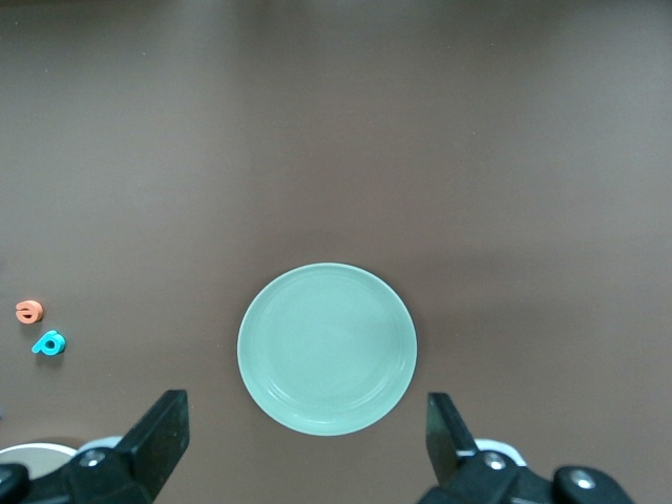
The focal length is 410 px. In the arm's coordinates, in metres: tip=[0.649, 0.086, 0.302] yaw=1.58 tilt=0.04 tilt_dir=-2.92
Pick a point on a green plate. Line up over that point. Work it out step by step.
Green plate: at (327, 349)
Going straight down, the gripper lands at: (328, 285)
Gap right in the image ≈ -0.003 m
Gap up in the image ≈ -0.075 m
Image right, in the arm's axes = (cos(yaw), sin(yaw)) = (cos(1.58), sin(1.58)) = (-0.009, 1.000)
Image up, in the arm's axes = (-sin(yaw), cos(yaw)) = (-1.000, -0.009)
Move = gap right * image right + gap up * image up = -0.003 * (-0.009, 1.000) + (-0.075) * (-1.000, -0.009) = (0.075, -0.002) m
Target = tip + move = (0.649, 0.086) + (0.075, -0.002) = (0.724, 0.084) m
Distance to move = sqrt(0.075^2 + (-0.002)^2) = 0.075 m
Lined up before the move (within 0.02 m)? 0.075 >= 0.02, so no
